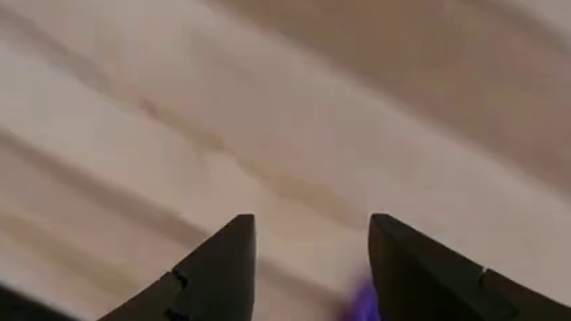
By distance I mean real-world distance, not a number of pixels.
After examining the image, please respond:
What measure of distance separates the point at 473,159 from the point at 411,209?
30 mm

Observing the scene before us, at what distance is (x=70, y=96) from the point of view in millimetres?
171

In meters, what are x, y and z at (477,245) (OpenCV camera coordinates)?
(0.075, 0.033, 0.177)

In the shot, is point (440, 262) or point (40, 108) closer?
point (440, 262)

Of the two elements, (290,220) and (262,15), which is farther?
(290,220)

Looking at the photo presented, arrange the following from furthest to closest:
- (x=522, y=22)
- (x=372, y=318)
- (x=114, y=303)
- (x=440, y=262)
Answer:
1. (x=114, y=303)
2. (x=372, y=318)
3. (x=522, y=22)
4. (x=440, y=262)

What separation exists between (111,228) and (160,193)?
3.5 centimetres

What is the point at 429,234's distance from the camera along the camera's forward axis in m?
0.177

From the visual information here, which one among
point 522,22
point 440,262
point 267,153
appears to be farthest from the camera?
point 267,153

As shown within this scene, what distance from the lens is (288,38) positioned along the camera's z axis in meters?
0.149

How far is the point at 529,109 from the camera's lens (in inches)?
5.86

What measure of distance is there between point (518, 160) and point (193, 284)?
0.434ft

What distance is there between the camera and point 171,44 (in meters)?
0.156

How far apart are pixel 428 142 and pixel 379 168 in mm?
20

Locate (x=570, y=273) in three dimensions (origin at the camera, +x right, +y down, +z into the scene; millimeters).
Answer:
(112, 45, 177)

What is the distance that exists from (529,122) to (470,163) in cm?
2.3

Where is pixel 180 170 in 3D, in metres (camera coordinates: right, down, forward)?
(-0.043, 0.004, 0.180)

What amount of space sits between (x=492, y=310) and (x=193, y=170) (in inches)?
5.34

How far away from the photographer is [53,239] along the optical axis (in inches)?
8.28

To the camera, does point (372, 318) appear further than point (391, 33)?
Yes

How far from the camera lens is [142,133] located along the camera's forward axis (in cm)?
17.5

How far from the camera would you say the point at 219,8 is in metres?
0.147

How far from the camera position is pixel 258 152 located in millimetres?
171
